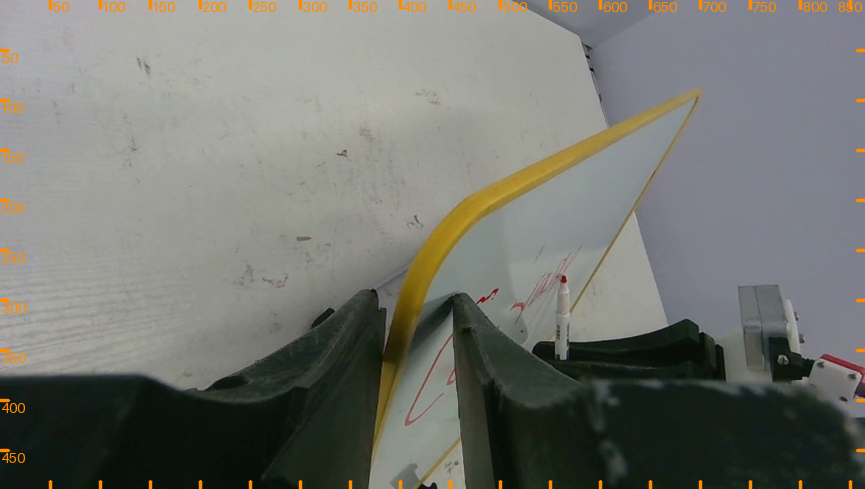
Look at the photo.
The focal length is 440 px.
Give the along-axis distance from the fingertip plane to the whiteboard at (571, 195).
6.0 centimeters
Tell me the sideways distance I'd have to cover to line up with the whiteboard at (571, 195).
right by 6.6 centimeters
